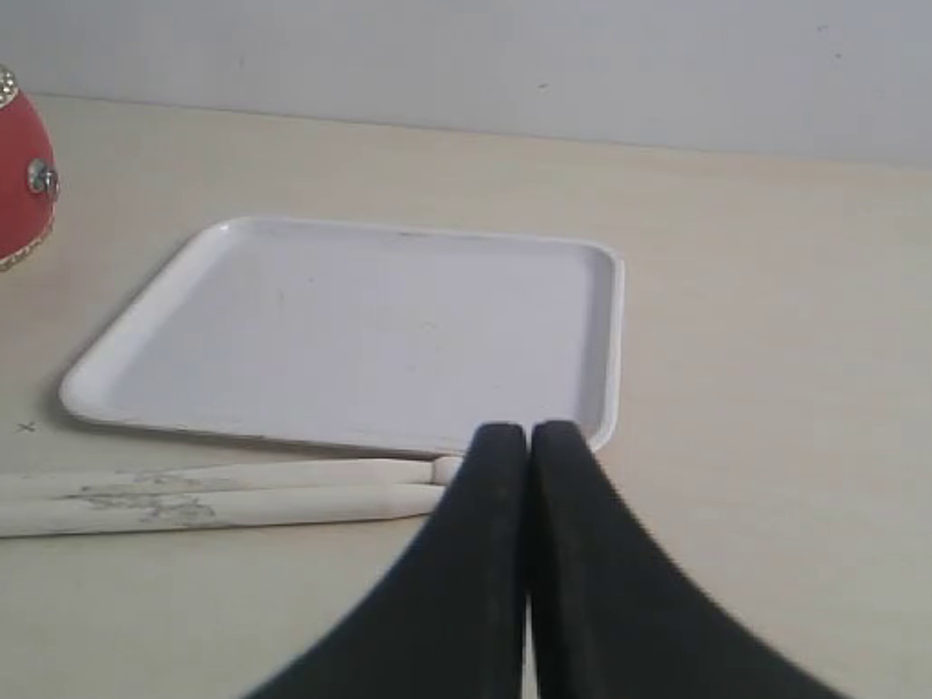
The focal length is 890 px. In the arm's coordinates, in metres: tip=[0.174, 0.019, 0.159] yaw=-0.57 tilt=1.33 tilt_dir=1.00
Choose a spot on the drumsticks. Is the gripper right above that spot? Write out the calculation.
Drumsticks: pixel (177, 494)
Going straight down, the gripper lands: below the image
Error right in the image ≈ -0.140 m
Error up in the image ≈ 0.173 m
Image right, in the arm's axes = (cos(yaw), sin(yaw)) = (cos(-0.57), sin(-0.57)) = (0.842, -0.540)
Image up, in the arm's axes = (-sin(yaw), cos(yaw)) = (0.540, 0.842)
Move = error right · image right + error up · image up = -0.140 · (0.842, -0.540) + 0.173 · (0.540, 0.842) = (-0.024, 0.221) m
New position = tip + move = (0.174, 0.019) + (-0.024, 0.221) = (0.150, 0.240) m
Length of the move = √((-0.024)² + 0.221²) = 0.222 m
Lined up (within 0.02 m)? 0.222 ≥ 0.02, so no
